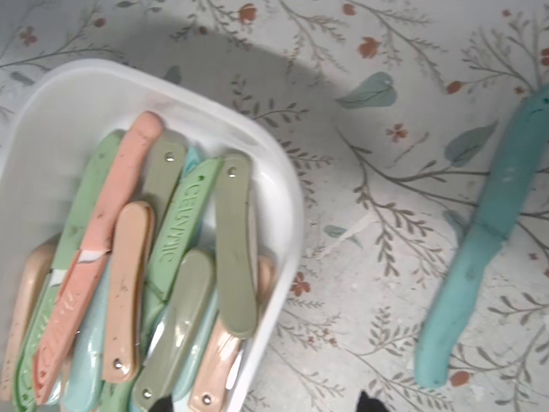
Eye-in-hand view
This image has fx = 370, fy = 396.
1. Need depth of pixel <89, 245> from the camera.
Around 22.7cm
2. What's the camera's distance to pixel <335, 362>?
Around 22.3cm
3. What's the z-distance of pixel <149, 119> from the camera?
Around 23.3cm
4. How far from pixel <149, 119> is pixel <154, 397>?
Around 15.7cm
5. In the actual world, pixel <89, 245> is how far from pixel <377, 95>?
Around 19.3cm
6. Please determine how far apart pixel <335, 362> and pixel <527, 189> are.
Around 14.0cm
